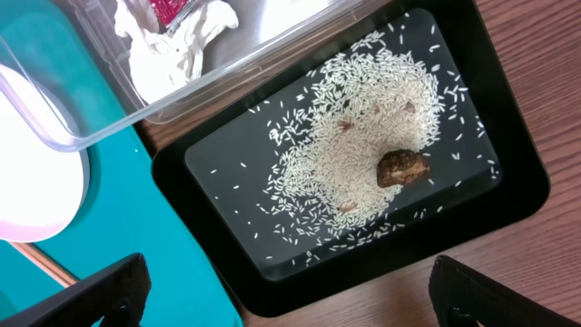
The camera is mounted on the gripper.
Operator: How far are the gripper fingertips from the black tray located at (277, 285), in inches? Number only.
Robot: 9.2
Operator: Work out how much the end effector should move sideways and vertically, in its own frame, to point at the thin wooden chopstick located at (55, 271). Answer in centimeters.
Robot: left: 27.3 / down: 18.6
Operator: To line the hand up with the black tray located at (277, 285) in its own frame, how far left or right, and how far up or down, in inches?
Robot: left: 0.5 / down: 6.9
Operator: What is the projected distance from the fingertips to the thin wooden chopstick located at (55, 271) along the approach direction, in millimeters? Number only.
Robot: 183
